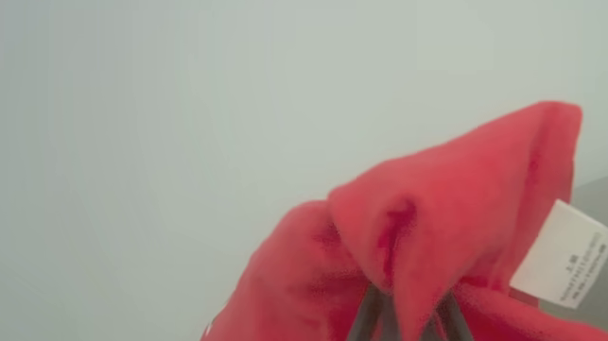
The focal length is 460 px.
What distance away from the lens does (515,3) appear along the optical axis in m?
0.662

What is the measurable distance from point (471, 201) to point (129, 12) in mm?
554

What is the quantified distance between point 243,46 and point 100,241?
0.299 meters

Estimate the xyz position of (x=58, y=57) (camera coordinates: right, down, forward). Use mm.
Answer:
(-250, -114, 570)

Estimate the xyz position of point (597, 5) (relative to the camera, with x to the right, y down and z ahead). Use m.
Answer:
(0.461, -0.272, 0.689)

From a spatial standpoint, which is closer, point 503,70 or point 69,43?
point 69,43

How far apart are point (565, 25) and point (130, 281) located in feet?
2.434

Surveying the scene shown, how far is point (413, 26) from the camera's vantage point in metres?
0.642

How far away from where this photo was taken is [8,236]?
0.609m

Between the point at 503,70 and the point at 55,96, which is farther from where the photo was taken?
the point at 503,70

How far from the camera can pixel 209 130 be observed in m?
0.627

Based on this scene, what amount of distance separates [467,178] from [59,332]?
701 millimetres

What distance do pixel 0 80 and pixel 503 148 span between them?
0.587 meters

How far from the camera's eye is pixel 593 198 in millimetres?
573

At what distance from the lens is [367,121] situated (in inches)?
26.33

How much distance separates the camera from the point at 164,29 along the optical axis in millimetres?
584

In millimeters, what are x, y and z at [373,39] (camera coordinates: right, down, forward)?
(94, -173, 637)

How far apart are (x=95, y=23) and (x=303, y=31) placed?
22.0 cm

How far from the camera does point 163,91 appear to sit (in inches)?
23.72

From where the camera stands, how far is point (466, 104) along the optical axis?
69.7 cm

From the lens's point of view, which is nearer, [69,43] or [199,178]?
[69,43]
